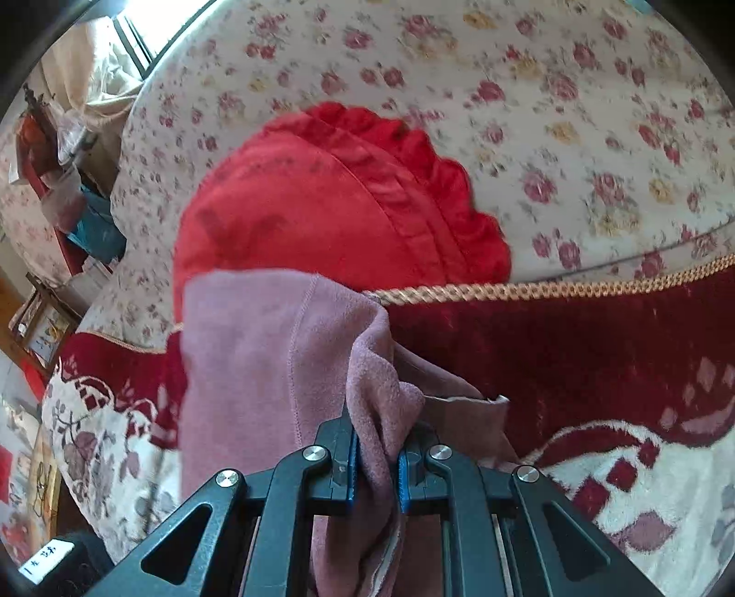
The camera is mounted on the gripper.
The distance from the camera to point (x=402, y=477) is 7.4 centimeters.
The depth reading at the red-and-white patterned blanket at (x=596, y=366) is 15.1 centimeters.
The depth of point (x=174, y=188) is 39.1 centimeters.
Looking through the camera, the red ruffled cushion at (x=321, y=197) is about 17.5 centimeters away.
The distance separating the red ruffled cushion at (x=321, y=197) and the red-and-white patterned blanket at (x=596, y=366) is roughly 22.5 centimeters.
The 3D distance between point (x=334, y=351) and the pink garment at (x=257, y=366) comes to 4.8 centimeters.
